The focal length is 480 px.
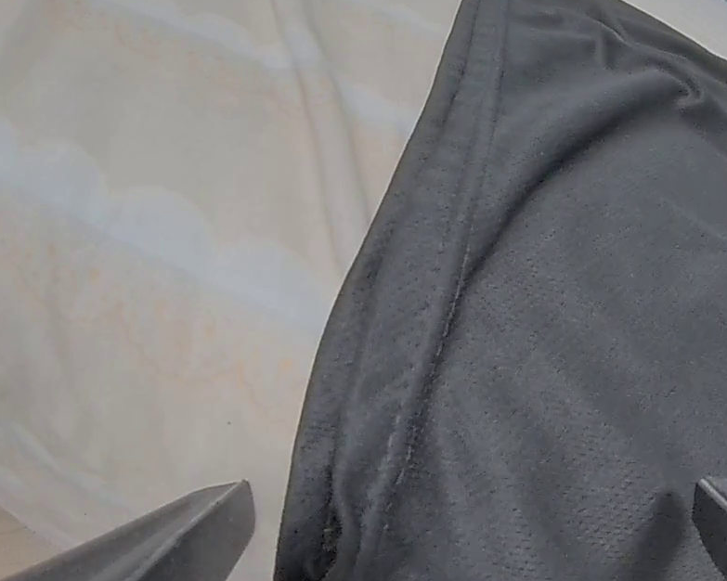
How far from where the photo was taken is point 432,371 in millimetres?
98

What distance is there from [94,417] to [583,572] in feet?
0.349

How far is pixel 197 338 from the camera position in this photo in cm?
10.0

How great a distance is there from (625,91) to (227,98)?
0.166 metres

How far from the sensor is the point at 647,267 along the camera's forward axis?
0.131 m

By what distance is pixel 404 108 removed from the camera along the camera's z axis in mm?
148

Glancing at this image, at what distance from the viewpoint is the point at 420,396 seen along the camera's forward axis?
0.312ft

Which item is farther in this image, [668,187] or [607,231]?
[668,187]

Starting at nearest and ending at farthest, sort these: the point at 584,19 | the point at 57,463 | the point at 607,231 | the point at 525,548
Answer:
the point at 525,548
the point at 57,463
the point at 607,231
the point at 584,19

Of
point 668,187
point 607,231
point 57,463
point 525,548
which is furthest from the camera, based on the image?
point 668,187

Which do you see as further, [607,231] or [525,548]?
[607,231]

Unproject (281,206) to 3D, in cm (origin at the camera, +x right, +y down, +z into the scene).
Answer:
(-2.0, -2.0, 11.7)

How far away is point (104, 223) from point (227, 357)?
0.042 m

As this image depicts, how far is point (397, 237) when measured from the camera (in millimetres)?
109

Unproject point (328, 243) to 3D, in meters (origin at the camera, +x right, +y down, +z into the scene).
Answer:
(-0.008, -0.011, 0.113)

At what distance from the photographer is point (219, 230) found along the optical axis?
0.110 metres

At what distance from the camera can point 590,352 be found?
0.362ft

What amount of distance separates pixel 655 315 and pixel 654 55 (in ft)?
0.640

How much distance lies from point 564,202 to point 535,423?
0.071 metres

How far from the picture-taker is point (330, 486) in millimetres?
89

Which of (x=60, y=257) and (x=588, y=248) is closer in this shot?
(x=60, y=257)

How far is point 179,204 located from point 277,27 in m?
0.086

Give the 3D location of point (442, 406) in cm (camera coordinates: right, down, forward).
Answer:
(1.5, 2.4, 9.6)
